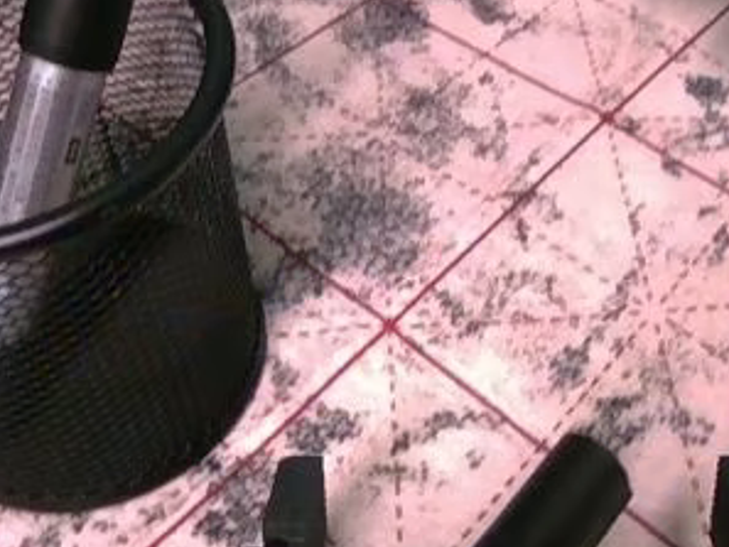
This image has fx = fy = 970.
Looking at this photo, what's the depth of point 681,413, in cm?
It's about 24.0 cm away.
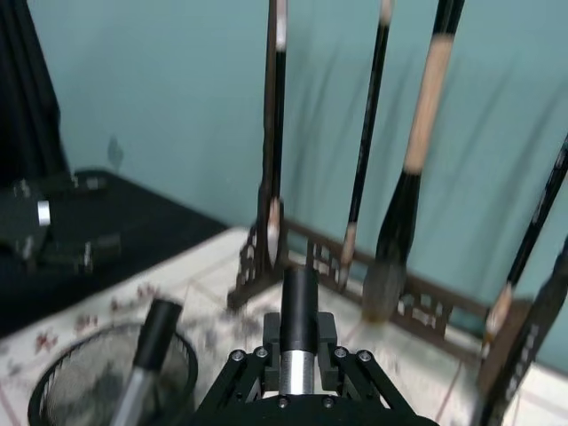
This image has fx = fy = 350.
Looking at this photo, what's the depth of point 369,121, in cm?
It's about 26.3 cm away.
